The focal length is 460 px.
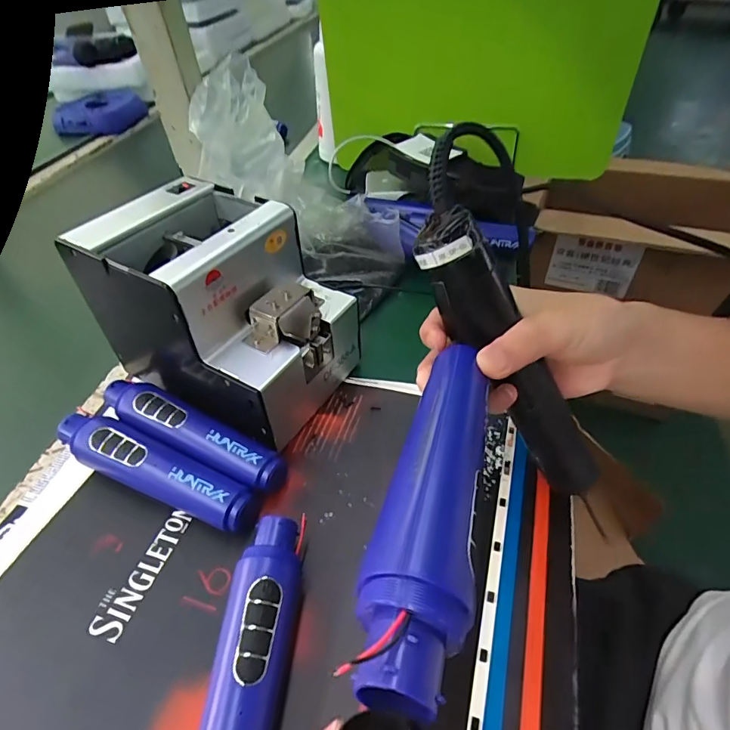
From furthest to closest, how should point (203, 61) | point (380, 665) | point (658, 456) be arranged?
1. point (203, 61)
2. point (658, 456)
3. point (380, 665)

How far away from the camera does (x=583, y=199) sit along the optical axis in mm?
966

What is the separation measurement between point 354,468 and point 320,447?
34 millimetres

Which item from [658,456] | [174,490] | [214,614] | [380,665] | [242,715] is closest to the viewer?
[380,665]

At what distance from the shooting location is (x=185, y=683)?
0.866 ft

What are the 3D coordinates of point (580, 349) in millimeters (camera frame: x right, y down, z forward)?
(128, -9, 271)

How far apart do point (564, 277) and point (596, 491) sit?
0.469 m

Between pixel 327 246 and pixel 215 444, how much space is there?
9.62 inches

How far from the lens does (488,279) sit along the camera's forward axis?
25.8 cm

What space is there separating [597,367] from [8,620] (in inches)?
15.94

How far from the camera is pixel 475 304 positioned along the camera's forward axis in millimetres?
266

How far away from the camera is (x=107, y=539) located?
0.326 meters

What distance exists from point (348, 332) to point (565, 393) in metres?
0.179

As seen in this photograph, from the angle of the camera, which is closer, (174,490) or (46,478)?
(174,490)

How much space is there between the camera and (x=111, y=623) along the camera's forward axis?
0.936ft

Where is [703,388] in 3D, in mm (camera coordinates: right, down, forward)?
(231, 16, 313)

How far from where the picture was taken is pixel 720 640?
13.70 inches

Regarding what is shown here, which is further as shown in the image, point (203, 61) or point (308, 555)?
point (203, 61)

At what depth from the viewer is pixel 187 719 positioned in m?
0.252

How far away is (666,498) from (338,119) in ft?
3.328

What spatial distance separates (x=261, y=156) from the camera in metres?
0.449

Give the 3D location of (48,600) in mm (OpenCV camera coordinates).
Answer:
(-205, 153, 298)
